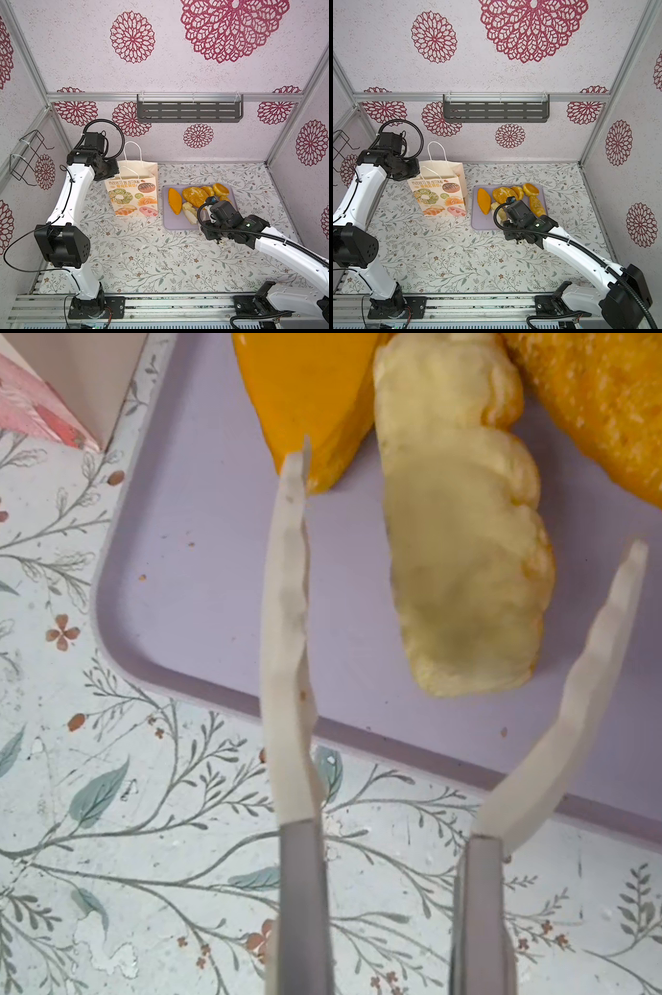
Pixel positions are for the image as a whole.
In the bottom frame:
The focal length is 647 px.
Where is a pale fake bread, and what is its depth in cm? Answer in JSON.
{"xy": [462, 597], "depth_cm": 18.3}
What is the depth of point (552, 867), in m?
0.229
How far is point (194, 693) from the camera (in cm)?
25.1
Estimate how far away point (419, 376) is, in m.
0.193
